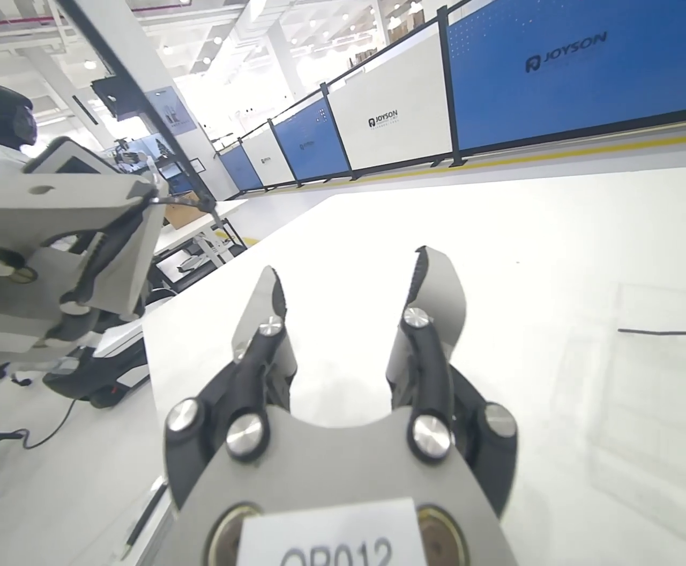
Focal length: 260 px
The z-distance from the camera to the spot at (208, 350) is 0.34 m.
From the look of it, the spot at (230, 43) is 4.56 m from the camera.
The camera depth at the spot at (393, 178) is 2.53 m.
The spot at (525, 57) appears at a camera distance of 1.58 m.
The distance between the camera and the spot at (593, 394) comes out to 0.15 m.
